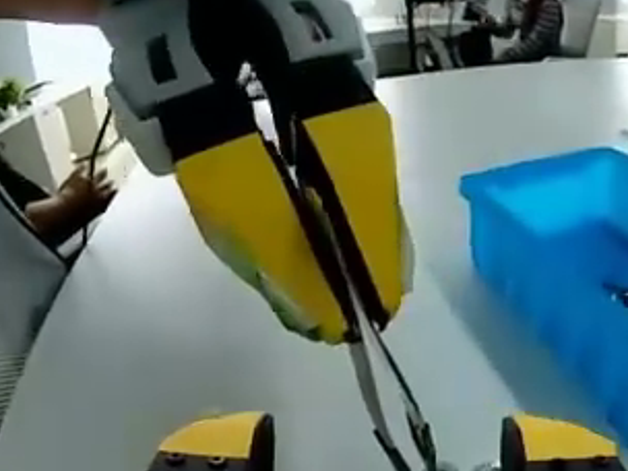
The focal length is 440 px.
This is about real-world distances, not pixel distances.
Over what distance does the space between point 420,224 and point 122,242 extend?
0.824 ft

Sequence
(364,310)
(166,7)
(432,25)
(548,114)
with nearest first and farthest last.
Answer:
(364,310)
(166,7)
(548,114)
(432,25)

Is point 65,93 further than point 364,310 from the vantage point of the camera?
Yes

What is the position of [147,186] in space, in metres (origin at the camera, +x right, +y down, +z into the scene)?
(-0.192, -0.053, 0.474)

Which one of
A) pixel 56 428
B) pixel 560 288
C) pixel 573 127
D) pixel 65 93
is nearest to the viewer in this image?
pixel 560 288

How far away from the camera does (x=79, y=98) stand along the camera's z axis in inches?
139.63

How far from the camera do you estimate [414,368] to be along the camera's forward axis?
0.187 m

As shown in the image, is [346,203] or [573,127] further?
[573,127]

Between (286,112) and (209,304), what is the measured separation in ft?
0.581

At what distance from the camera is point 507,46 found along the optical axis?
1.928m

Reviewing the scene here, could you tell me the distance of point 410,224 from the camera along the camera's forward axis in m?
0.300

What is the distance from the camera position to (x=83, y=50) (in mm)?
3810

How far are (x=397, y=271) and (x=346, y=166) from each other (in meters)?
0.026

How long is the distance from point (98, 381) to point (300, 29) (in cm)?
20.7

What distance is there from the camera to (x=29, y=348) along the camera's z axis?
26.7cm

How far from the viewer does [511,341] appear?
18.6cm

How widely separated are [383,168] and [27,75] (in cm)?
513.5

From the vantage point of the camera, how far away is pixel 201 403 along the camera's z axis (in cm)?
19.1

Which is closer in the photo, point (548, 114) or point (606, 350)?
point (606, 350)

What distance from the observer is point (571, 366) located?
156 mm

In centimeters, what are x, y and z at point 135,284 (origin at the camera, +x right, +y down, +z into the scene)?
(-13.0, 3.5, 29.7)

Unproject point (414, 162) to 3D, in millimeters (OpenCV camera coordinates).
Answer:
(92, -68, 394)

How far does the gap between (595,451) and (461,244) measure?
199mm
